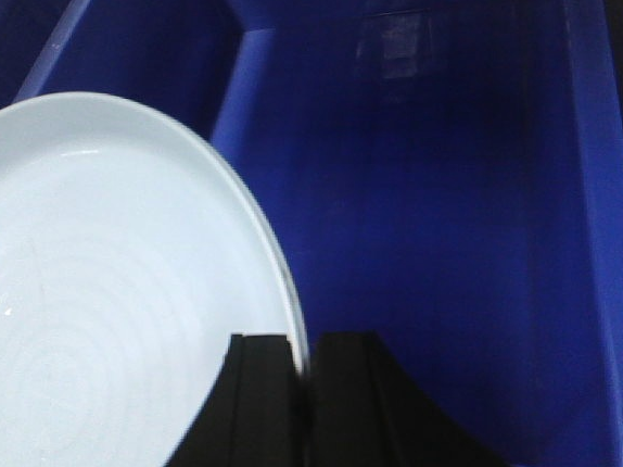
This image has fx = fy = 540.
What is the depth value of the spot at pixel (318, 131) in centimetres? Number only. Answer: 50.0
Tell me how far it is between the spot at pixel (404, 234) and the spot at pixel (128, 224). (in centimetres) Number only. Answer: 29.4
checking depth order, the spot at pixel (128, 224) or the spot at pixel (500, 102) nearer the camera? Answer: spot at pixel (128, 224)
